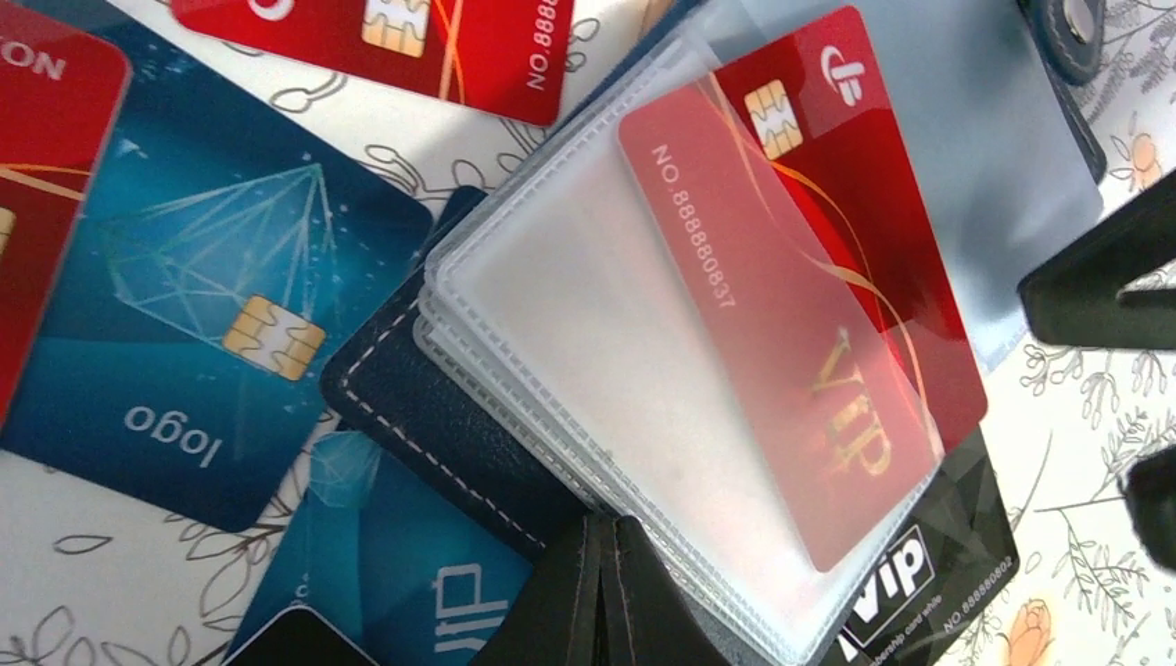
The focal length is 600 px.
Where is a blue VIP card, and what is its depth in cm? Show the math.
Pixel: (247, 242)
Edge pixels: (23, 455), (243, 91)
Apparent size = sqrt((243 - 23)^2 + (455 - 91)^2) = 425 px
Physical size: about 5.3 cm
Distance = focal length * physical size / apparent size = 600 * 5.3 / 425 = 7.5 cm
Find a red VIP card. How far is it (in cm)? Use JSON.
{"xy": [472, 52], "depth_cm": 9.2}
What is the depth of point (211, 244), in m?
0.080
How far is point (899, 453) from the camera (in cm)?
11.2
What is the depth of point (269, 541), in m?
0.085
